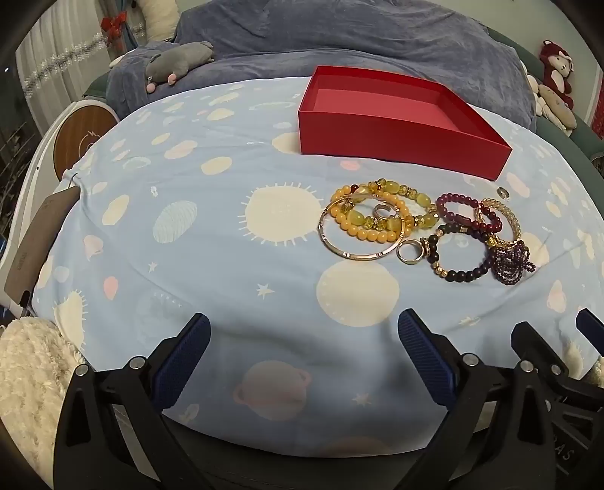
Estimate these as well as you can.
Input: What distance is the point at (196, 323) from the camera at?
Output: ~9.8 cm.
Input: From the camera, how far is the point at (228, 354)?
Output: ~11.7 cm.
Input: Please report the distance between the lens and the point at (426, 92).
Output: ~31.9 cm.
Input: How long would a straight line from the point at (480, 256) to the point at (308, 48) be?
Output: ~130.3 cm.
